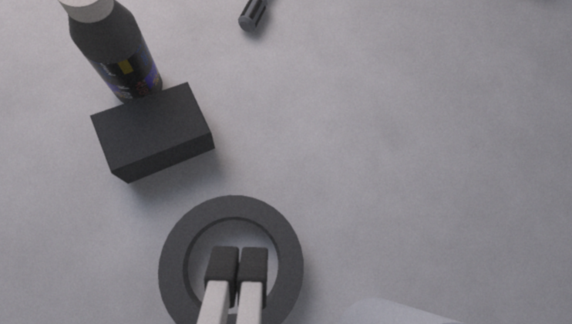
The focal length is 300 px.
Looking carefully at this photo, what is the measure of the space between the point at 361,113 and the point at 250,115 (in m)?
0.115

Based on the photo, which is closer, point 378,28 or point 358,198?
point 358,198

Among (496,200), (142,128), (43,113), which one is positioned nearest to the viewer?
(142,128)

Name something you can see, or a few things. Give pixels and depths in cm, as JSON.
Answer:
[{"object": "screwdriver", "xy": [254, 8], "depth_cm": 30.7}, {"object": "block", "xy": [153, 133], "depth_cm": 23.4}, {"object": "bottle", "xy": [109, 40], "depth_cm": 20.2}]

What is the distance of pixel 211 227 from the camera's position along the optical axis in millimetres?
255

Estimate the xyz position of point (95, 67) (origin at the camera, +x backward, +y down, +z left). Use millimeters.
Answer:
(-226, -73, 147)

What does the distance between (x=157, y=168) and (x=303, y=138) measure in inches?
5.42

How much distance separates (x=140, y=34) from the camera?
22.6 cm

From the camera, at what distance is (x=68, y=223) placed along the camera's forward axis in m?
0.239

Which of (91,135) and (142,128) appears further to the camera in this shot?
(91,135)

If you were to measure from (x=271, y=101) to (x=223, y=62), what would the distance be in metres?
0.065

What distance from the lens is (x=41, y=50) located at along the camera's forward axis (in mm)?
281

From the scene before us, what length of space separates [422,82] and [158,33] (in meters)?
0.288

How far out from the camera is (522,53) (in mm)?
370

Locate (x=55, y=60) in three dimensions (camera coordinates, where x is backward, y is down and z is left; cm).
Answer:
(-28.0, -9.7, 22.2)

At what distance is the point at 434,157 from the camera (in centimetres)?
30.9

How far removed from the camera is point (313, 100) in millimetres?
308

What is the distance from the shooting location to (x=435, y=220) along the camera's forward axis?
0.288m
